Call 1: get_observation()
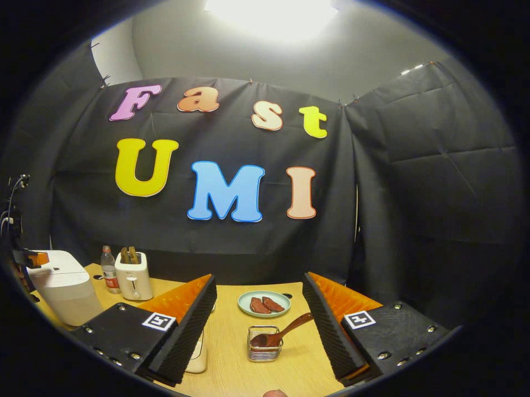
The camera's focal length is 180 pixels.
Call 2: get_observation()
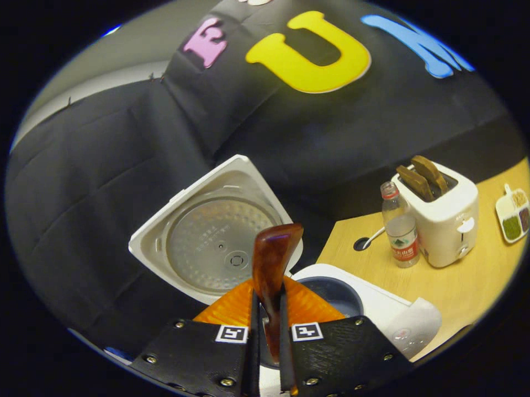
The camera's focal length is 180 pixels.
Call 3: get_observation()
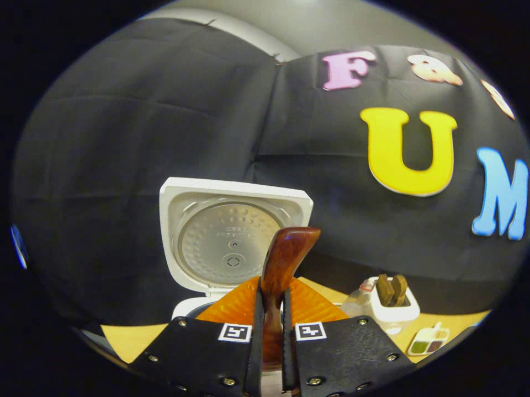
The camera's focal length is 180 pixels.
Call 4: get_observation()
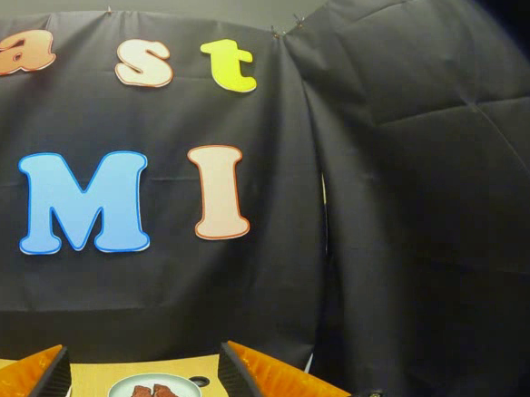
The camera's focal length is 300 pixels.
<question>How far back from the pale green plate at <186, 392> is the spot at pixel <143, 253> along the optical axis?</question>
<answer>22.4 centimetres</answer>
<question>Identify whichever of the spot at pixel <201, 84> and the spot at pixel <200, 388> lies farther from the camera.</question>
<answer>the spot at pixel <201, 84></answer>
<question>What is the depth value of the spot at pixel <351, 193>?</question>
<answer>88.3 centimetres</answer>
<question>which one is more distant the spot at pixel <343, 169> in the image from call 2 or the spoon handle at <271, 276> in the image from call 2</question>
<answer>the spot at pixel <343, 169> in the image from call 2</answer>
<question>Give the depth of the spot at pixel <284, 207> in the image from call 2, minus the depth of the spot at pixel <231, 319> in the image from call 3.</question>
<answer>61.5 centimetres</answer>
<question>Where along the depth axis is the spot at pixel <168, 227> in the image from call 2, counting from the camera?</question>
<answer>20.3 centimetres</answer>
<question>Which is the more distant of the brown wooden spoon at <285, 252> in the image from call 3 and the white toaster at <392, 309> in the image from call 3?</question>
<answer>the white toaster</answer>
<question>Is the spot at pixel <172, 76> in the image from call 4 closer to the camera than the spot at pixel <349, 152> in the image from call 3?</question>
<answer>no</answer>
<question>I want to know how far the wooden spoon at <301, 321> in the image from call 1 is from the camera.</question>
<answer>25.7 centimetres</answer>
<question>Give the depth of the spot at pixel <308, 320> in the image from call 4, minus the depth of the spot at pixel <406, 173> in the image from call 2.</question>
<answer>61.5 centimetres</answer>
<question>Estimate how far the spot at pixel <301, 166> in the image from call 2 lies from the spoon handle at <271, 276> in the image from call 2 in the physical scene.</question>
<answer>53.5 centimetres</answer>
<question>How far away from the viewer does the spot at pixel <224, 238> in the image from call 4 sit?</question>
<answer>83.4 centimetres</answer>
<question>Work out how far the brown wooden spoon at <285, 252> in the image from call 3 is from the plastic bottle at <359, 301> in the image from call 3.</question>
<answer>32.3 centimetres</answer>
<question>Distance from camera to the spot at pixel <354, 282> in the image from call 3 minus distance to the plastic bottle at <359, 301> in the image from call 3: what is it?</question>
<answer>26.6 centimetres</answer>
